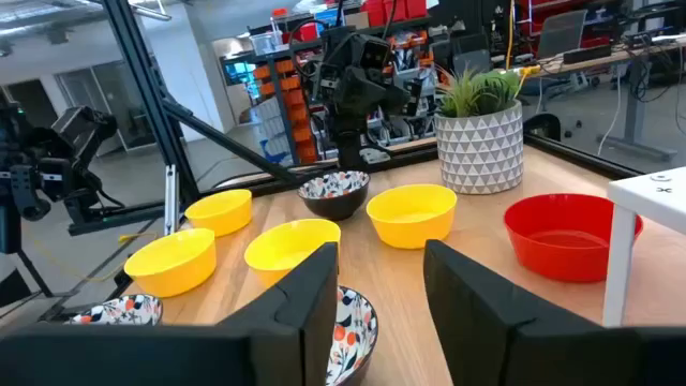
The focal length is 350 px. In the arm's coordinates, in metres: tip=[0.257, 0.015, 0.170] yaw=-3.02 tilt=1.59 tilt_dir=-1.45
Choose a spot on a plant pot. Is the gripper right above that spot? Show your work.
Plant pot: at (483, 135)
Where the gripper would land: below the image
Offset right in the image ≈ 0.178 m
Offset up in the image ≈ 0.405 m
Image right, in the arm's axes = (cos(yaw), sin(yaw)) = (cos(-3.02), sin(-3.02)) = (-0.993, -0.121)
Image up, in the arm's axes = (-sin(yaw), cos(yaw)) = (0.121, -0.993)
Move = offset right * image right + offset up * image up = 0.178 * (-0.993, -0.121) + 0.405 * (0.121, -0.993) = (-0.128, -0.424) m
Target = tip + move = (0.257, 0.015) + (-0.128, -0.424) = (0.129, -0.409) m
Distance to move = sqrt((-0.128)^2 + (-0.424)^2) = 0.443 m
Lined up (within 0.02 m)? 0.443 >= 0.02, so no
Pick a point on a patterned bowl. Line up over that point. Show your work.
Patterned bowl: at (356, 315)
Where the gripper would land: below the image
Offset right in the image ≈ -0.032 m
Offset up in the image ≈ 0.144 m
Image right, in the arm's axes = (cos(yaw), sin(yaw)) = (cos(-3.02), sin(-3.02)) = (-0.993, -0.121)
Image up, in the arm's axes = (-sin(yaw), cos(yaw)) = (0.121, -0.993)
Move = offset right * image right + offset up * image up = -0.032 * (-0.993, -0.121) + 0.144 * (0.121, -0.993) = (0.049, -0.139) m
Target = tip + move = (0.257, 0.015) + (0.049, -0.139) = (0.306, -0.124) m
Distance to move = sqrt(0.049^2 + (-0.139)^2) = 0.147 m
Already lined up (within 0.02 m)? 0.147 >= 0.02, so no
